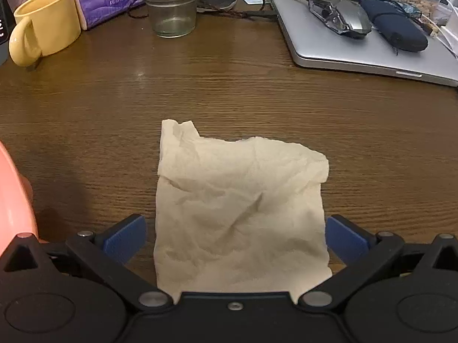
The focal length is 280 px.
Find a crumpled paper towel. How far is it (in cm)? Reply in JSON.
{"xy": [238, 211], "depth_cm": 18.3}
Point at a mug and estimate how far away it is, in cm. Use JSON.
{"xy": [48, 22], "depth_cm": 28.6}
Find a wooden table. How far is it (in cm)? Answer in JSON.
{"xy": [235, 85], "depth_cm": 28.4}
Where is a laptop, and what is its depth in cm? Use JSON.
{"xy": [365, 51], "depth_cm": 31.4}
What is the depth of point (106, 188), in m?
0.201
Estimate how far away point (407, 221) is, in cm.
19.5
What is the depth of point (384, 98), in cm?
28.8
